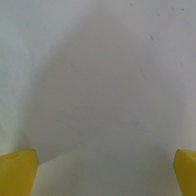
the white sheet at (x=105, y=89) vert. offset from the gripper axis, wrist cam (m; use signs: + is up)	0.022
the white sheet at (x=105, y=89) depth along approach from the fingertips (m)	0.049
